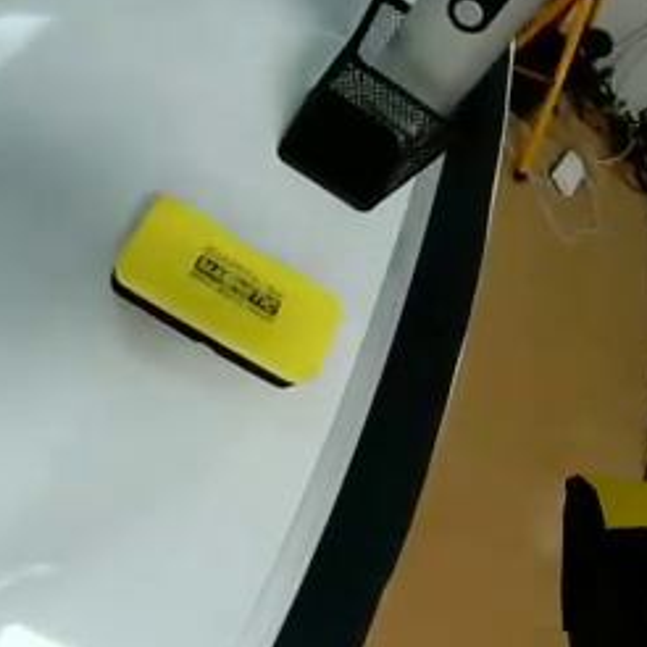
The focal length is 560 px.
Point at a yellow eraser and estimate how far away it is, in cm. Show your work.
Location: (195, 277)
Edges: (133, 237), (327, 353)
Apparent size = √((327 - 133)² + (353 - 237)²) = 226 px
Real size ≈ 11.1 cm
Distance = focal length × real size / apparent size = 560 × 11.1 / 226 = 27.5 cm
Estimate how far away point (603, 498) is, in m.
0.086
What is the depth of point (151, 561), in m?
0.223
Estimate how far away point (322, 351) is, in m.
0.269
